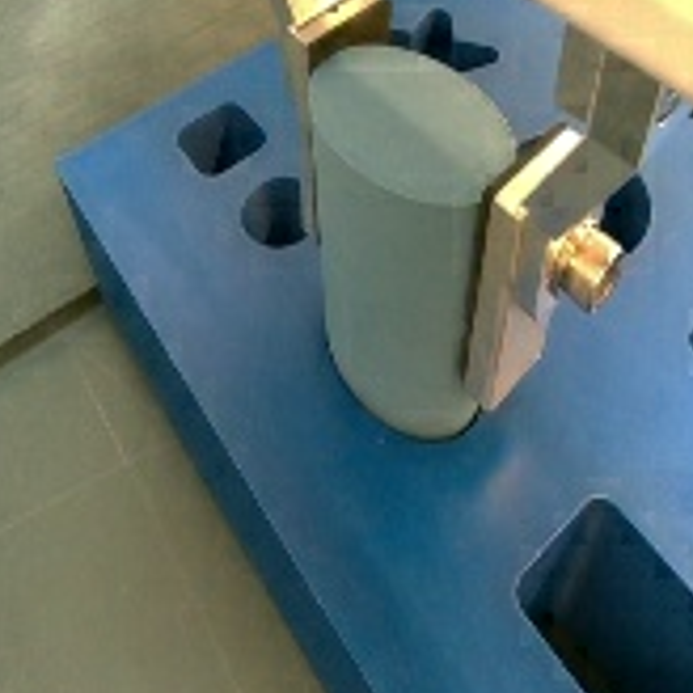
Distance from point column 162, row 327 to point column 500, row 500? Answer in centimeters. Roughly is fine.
9 cm
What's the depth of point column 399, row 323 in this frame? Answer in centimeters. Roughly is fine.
13 cm
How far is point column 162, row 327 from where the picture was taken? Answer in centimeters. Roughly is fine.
17 cm
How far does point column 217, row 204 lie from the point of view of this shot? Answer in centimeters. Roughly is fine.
19 cm
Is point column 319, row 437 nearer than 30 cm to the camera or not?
yes
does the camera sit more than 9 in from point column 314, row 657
no
